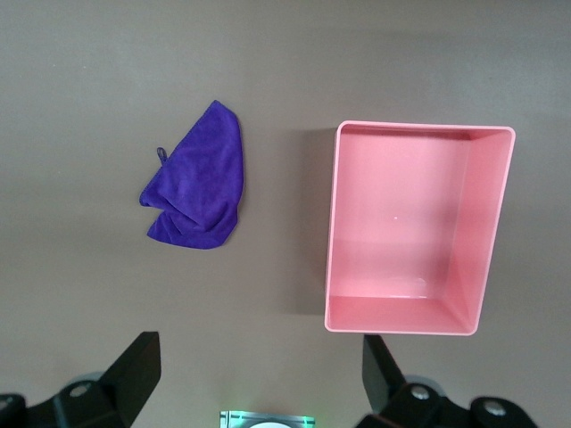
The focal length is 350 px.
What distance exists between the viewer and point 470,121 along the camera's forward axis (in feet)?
1.807

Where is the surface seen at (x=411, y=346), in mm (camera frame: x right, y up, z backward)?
(238, -252, -660)

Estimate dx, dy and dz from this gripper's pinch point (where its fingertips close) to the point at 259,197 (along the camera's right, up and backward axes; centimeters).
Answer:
(-3.8, 9.0, -42.8)

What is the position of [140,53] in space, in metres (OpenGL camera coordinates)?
(-0.229, 0.253, -0.533)

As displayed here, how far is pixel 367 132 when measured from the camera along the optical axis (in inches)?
21.74

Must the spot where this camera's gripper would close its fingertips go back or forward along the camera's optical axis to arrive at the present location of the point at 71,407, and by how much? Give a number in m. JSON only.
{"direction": "back", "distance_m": 0.066}

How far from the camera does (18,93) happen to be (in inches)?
21.70

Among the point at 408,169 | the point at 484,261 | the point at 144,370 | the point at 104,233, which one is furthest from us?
the point at 104,233

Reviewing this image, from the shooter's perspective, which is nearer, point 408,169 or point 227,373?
point 408,169

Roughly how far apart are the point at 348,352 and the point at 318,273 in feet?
0.587

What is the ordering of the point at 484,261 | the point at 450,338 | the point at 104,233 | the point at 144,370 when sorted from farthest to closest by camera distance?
the point at 450,338 → the point at 104,233 → the point at 484,261 → the point at 144,370

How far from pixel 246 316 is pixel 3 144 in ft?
1.681

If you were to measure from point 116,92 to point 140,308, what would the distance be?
1.274ft

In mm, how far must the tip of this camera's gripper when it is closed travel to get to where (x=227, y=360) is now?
571

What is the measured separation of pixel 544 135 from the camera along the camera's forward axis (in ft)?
1.819

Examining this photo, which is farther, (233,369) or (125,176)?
(233,369)

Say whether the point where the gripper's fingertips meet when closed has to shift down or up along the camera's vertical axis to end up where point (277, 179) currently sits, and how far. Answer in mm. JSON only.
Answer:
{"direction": "up", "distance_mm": 120}

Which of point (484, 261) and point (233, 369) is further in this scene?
point (233, 369)

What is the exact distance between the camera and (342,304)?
0.605 metres

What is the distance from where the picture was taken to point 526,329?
2.119 ft

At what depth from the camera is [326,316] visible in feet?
1.745

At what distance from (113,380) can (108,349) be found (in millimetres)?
670

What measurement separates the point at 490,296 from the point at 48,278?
818mm

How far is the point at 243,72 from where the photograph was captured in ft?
1.766

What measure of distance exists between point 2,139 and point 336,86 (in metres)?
0.560

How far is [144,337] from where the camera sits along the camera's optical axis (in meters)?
0.141

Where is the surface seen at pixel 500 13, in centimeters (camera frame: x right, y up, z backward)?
(31.7, 30.1, -51.0)
